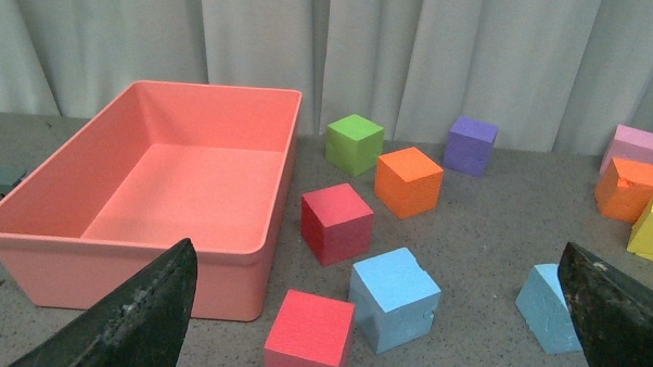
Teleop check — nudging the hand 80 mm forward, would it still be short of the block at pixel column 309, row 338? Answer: yes
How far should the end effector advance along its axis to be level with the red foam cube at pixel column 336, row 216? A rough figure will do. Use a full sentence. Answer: Ignoring sideways offset, the red foam cube at pixel column 336, row 216 is ahead of the fingertips along the gripper's axis by 12 in.
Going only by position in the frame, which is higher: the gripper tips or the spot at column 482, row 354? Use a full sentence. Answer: In the frame, the gripper tips appear higher than the spot at column 482, row 354.
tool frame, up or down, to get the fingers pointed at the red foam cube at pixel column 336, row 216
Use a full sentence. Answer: In the gripper's frame, pointing straight at the red foam cube at pixel column 336, row 216 requires the gripper to move down.
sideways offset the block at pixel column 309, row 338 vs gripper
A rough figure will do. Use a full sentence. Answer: The lateral move that lines the hand up with the block at pixel column 309, row 338 is 1 in left.
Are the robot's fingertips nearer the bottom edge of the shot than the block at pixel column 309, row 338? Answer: No.
